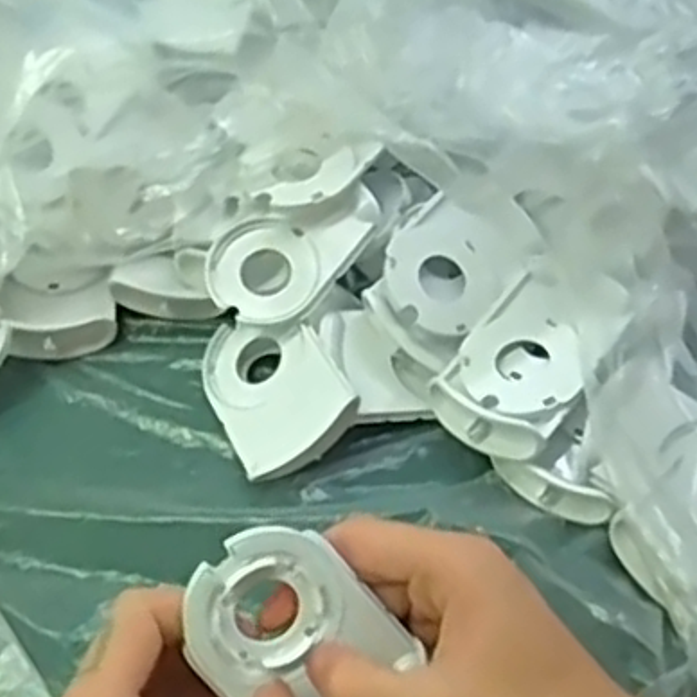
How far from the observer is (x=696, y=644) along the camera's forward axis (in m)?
0.361

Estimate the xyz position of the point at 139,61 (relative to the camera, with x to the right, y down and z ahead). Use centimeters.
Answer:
(-10.9, -15.0, 53.2)

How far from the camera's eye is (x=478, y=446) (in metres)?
0.434

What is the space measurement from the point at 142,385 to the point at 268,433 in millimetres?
76

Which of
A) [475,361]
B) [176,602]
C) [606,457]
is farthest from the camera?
[475,361]

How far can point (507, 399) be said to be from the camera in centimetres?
43.0

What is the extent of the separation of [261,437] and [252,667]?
0.132 m

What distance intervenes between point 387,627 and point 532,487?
4.60 inches

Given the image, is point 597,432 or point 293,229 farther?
point 293,229

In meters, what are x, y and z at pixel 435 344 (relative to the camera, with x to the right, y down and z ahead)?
(0.039, -0.002, 0.457)

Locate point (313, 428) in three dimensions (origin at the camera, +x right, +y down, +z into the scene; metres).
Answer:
(-0.015, 0.034, 0.440)

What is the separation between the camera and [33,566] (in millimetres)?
427

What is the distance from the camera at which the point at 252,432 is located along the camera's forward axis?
45.4 centimetres

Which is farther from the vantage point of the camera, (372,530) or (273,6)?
(273,6)

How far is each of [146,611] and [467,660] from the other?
0.329 ft

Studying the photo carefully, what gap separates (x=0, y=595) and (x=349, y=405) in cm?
16.1

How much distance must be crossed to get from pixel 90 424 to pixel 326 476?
0.117 m

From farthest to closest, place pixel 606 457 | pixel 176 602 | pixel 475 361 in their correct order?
1. pixel 475 361
2. pixel 606 457
3. pixel 176 602

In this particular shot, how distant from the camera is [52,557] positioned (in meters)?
0.427

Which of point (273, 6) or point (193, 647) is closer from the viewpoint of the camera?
point (193, 647)

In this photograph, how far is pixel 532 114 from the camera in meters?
0.416

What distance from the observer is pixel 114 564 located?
42.4cm

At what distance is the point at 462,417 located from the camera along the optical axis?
0.434 m
